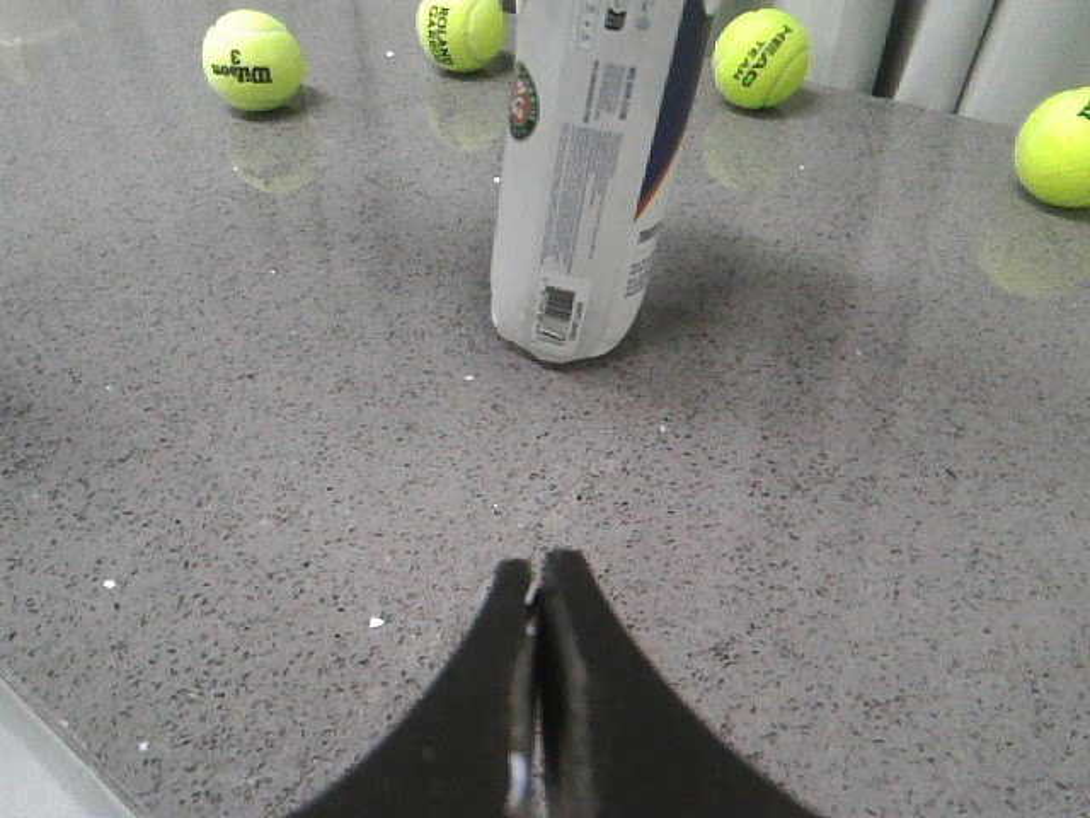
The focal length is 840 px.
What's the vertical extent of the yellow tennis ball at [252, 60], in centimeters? 5.6 centimetres
